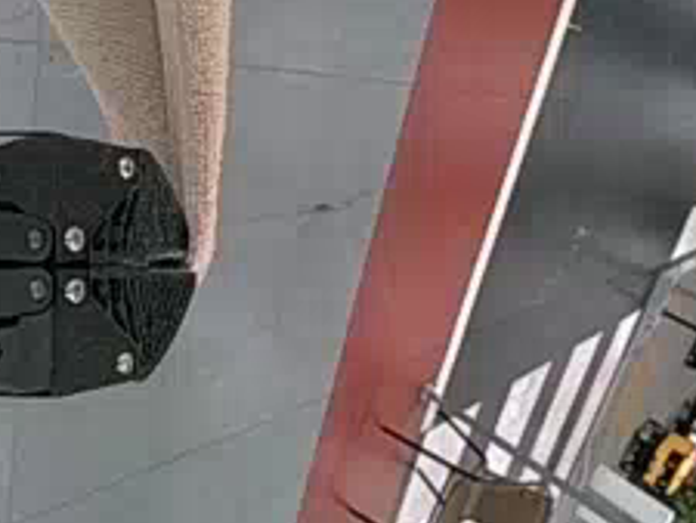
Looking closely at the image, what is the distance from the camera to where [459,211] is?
2.768m

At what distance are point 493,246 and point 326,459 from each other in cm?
123.3

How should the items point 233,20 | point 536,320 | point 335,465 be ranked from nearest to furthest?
point 233,20, point 335,465, point 536,320

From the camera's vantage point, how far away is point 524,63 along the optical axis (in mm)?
2626

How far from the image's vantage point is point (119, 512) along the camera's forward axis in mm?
2070

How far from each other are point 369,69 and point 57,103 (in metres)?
0.936

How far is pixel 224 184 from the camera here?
1.801 m

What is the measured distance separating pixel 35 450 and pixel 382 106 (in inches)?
53.19

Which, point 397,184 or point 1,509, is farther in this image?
point 397,184

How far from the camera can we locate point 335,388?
2.665m

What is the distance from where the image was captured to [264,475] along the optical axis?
2.566 metres

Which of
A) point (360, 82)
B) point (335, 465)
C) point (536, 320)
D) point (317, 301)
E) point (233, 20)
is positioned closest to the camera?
point (233, 20)

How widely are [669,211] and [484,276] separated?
286.4 centimetres

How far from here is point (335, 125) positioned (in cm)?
200.7

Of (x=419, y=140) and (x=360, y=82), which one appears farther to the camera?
(x=419, y=140)

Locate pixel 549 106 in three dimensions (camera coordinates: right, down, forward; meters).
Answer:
(0.902, -0.694, 2.932)

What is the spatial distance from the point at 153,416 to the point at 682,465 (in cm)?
750.0

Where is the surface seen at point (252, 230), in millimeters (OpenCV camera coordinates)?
(-268, -88, 1951)

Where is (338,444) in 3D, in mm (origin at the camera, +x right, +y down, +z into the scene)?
(-34, 779, 2887)

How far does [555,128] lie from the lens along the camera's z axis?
3.078 m

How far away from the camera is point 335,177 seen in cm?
211.1

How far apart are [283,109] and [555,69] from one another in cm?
152.7
